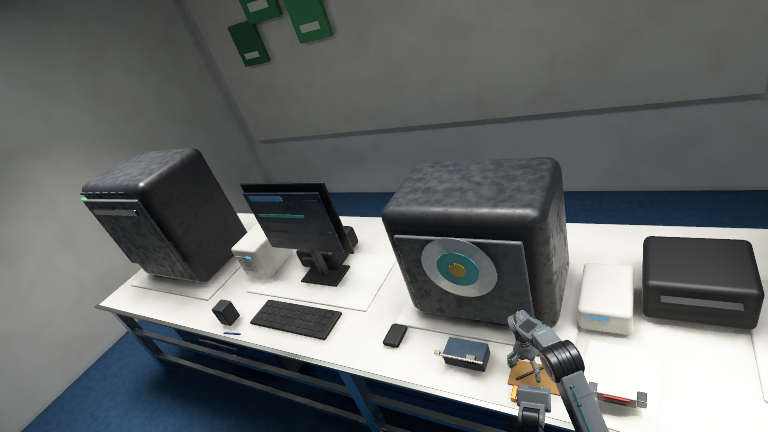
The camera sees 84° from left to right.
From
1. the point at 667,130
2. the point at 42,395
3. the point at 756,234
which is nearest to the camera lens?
the point at 756,234

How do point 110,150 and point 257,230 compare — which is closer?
point 257,230

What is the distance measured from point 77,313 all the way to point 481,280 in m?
3.97

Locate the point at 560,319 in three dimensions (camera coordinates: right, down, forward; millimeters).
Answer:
(780, 457, 1891)

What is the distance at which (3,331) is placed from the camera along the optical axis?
3.49 metres

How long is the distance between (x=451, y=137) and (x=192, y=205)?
2.52 metres

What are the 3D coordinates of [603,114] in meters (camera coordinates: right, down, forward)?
(1.806, -0.835, 3.524)

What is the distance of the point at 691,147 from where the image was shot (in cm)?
339.1

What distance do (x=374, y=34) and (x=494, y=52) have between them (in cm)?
108.9

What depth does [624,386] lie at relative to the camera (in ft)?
4.81

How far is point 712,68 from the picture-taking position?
2.94 meters

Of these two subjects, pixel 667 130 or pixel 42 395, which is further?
pixel 42 395

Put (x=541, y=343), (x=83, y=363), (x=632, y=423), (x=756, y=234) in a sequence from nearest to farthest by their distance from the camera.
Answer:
1. (x=541, y=343)
2. (x=632, y=423)
3. (x=756, y=234)
4. (x=83, y=363)

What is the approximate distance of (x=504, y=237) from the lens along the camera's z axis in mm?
1613

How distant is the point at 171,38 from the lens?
15.345ft

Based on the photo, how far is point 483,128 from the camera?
4.06 meters

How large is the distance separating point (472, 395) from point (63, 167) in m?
4.02

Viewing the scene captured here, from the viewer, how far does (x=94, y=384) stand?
12.537 feet

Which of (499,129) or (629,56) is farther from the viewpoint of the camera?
(499,129)

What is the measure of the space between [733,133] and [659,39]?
0.96m

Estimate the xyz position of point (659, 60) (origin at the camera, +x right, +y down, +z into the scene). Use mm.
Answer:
(1959, -1106, 3045)

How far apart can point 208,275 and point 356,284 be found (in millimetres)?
1136

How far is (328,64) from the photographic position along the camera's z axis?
4.25 m
